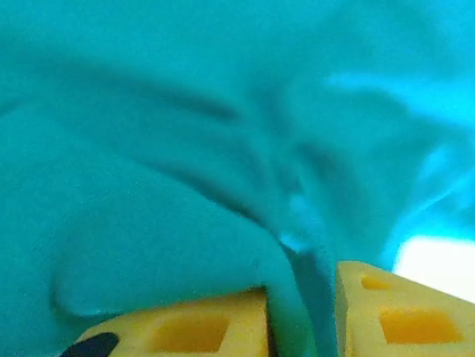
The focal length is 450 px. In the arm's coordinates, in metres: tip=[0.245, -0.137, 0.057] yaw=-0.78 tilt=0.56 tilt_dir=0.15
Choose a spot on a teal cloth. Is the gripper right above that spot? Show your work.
Teal cloth: pixel (232, 69)
Spot straight below the gripper: (268, 244)
Error right in the image ~ -0.008 m
Error up in the image ~ 0.048 m
Image right, in the arm's axes = (cos(yaw), sin(yaw)) = (cos(-0.78), sin(-0.78)) = (0.711, -0.703)
Image up, in the arm's axes = (-sin(yaw), cos(yaw)) = (0.703, 0.711)
Move = error right * image right + error up * image up = -0.008 * (0.711, -0.703) + 0.048 * (0.703, 0.711) = (0.028, 0.040) m
New position = tip + move = (0.245, -0.137) + (0.028, 0.040) = (0.273, -0.097) m
Distance to move = sqrt(0.028**2 + 0.040**2) = 0.049 m
Lined up (within 0.02 m)? 0.049 >= 0.02, so no
